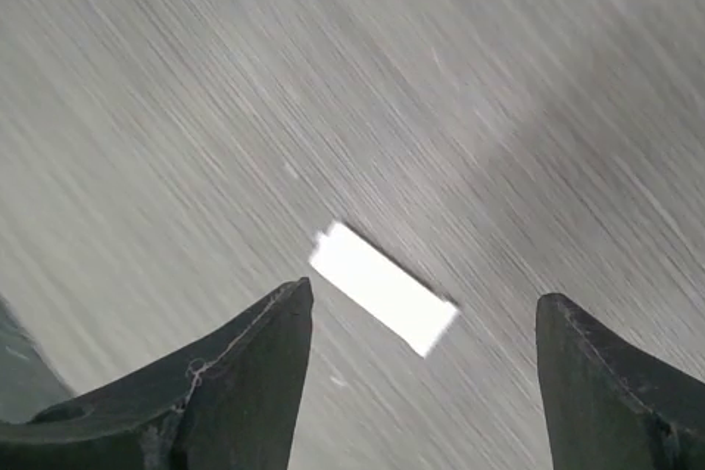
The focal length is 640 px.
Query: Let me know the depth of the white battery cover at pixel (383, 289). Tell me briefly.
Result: About 0.27 meters from the camera.
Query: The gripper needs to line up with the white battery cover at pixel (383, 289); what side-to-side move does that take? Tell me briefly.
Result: About 0.02 meters left.
